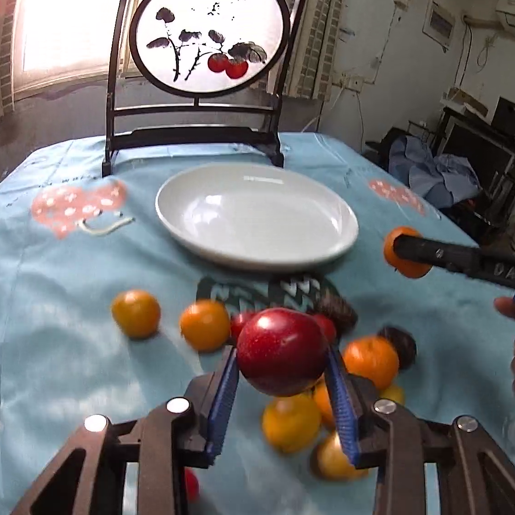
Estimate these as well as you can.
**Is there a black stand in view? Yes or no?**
yes

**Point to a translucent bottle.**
no translucent bottle in view

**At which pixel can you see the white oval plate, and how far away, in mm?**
(x=258, y=215), 370 mm

